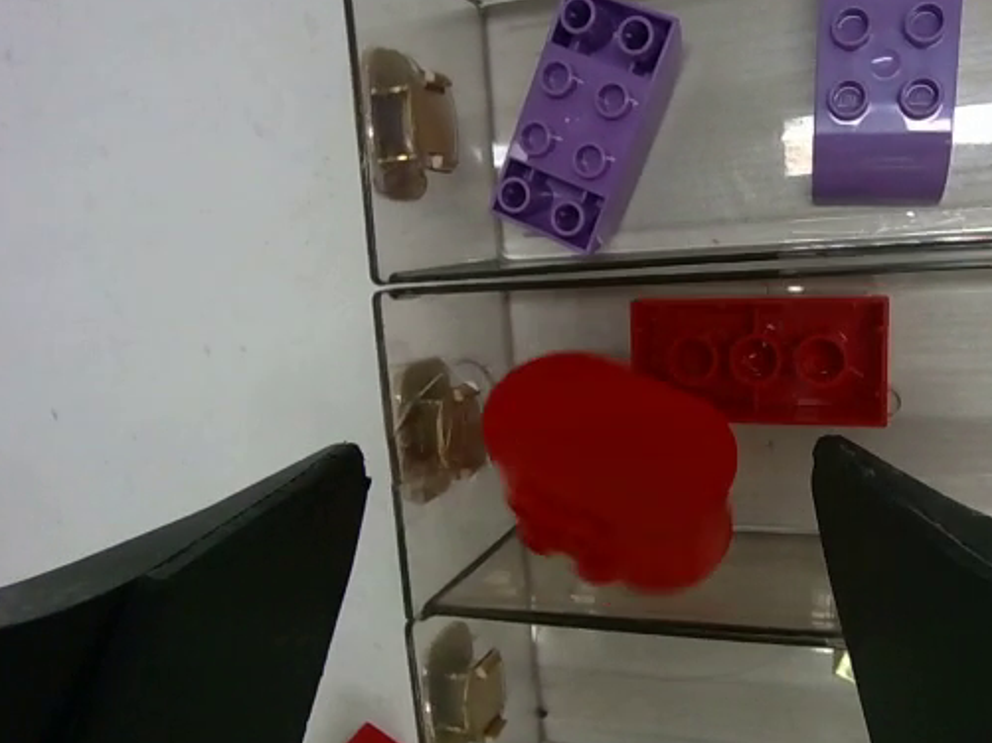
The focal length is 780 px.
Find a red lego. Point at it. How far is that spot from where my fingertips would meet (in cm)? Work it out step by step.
Where the fingertips would meet: pixel (587, 456), depth ≈ 14.9 cm
Red lego: pixel (783, 360), depth ≈ 19.1 cm
Forward = object depth − fingertip depth = 19.1 − 14.9 = 4.2 cm
Right of the fingertips ≈ 4.7 cm
Down from the fingertips ≈ -1.8 cm
Total distance = √(forward² + right² + down²) = √(4.2² + 4.7² + (-1.8)²) = 6.6 cm
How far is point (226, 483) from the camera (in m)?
0.280
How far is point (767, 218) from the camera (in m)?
0.211
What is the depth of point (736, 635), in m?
0.170
